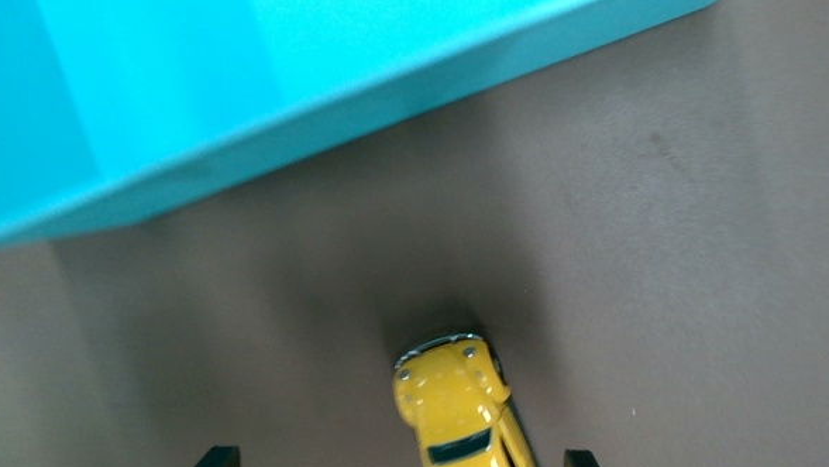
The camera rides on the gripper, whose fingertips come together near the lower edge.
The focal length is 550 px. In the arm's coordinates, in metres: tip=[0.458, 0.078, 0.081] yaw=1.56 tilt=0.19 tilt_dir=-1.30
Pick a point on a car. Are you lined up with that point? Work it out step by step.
Car: pixel (475, 455)
Where the gripper would land: (441, 383)
Error right in the image ≈ 0.015 m
Error up in the image ≈ -0.025 m
Image right, in the arm's axes = (cos(yaw), sin(yaw)) = (cos(1.56), sin(1.56)) = (0.011, 1.000)
Image up, in the arm's axes = (-sin(yaw), cos(yaw)) = (-1.000, 0.011)
Move = error right * image right + error up * image up = 0.015 * (0.011, 1.000) + (-0.025) * (-1.000, 0.011) = (0.025, 0.015) m
Target = tip + move = (0.458, 0.078) + (0.025, 0.015) = (0.483, 0.093) m
Length of the move = sqrt(0.025^2 + 0.015^2) = 0.029 m
Lined up (within 0.02 m)? 0.029 >= 0.02, so no
